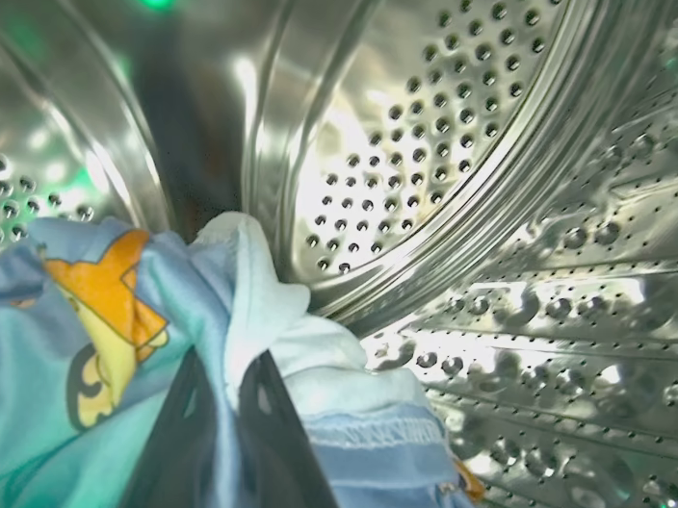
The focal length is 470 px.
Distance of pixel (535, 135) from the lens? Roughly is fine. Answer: 13in
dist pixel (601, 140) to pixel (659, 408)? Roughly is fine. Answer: 6in
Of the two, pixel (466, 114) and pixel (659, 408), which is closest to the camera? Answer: Pixel (659, 408)
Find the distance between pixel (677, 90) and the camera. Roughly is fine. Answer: 11in
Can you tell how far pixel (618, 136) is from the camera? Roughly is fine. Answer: 12in
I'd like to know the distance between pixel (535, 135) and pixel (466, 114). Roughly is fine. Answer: 2in
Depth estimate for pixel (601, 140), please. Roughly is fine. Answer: 13in
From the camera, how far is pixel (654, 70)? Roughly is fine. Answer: 12in
